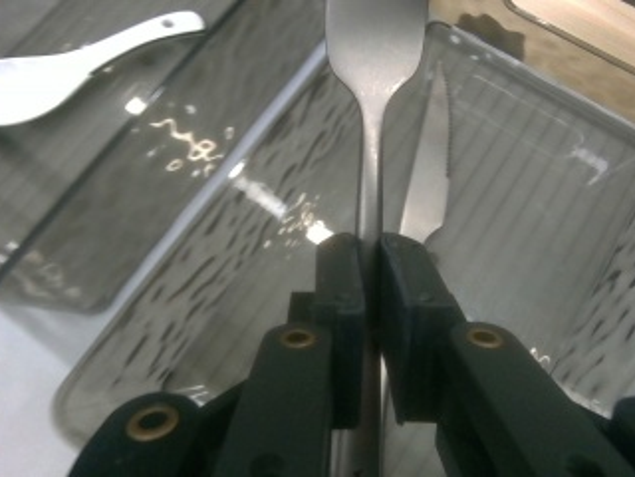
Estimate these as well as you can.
[INFO] depth excess of the spot at (62,183) over the spot at (127,237) (metres): 0.04
[INFO] the spot at (149,209) distance from viewpoint (metres): 0.20
[INFO] depth of the spot at (296,259) (metres): 0.22
[INFO] the spot at (153,140) distance to camera (metres): 0.17
[INFO] the spot at (114,386) z-depth (metres): 0.16
[INFO] the spot at (4,78) z distance from camera (metres): 0.23
